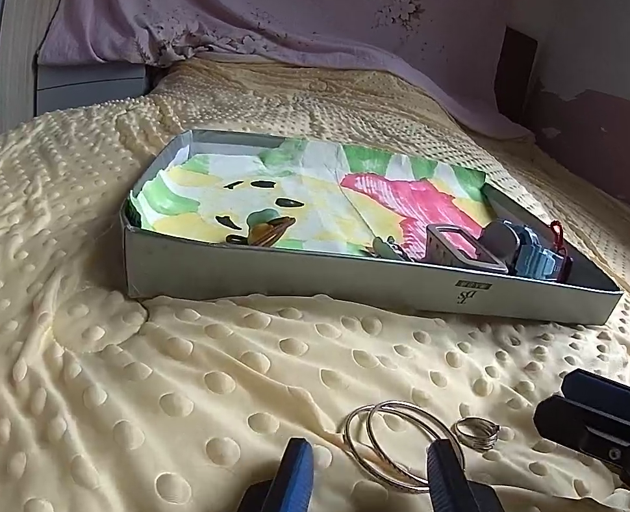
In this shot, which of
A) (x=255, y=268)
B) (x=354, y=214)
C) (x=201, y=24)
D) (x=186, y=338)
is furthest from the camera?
(x=201, y=24)

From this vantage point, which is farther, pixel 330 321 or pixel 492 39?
pixel 492 39

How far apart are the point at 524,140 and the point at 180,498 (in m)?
1.564

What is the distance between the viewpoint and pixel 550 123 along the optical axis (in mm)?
1437

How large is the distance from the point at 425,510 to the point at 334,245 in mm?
179

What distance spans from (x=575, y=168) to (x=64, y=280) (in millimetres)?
1590

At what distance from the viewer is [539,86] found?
4.970 ft

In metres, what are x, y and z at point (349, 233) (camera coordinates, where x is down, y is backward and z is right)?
(-0.016, -0.291, 0.024)

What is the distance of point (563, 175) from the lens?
110.8 cm

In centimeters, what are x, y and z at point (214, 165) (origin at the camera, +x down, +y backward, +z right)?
(-8.9, -36.8, -9.6)

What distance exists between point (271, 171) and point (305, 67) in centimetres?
93.2

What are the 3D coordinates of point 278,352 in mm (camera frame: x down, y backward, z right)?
(38, -156, -15)

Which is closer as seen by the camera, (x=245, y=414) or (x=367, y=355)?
(x=245, y=414)

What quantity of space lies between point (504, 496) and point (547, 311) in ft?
0.527

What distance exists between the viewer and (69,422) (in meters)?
0.107

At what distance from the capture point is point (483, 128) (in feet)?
4.238

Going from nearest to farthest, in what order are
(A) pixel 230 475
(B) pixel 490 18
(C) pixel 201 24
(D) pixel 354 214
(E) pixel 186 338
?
(A) pixel 230 475, (E) pixel 186 338, (D) pixel 354 214, (C) pixel 201 24, (B) pixel 490 18

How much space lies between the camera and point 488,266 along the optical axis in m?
0.216

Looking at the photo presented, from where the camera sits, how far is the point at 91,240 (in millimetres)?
221

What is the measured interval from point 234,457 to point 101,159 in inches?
13.34

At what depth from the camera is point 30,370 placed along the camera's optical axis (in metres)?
0.127

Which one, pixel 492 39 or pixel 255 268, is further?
pixel 492 39

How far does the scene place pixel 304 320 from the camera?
181mm
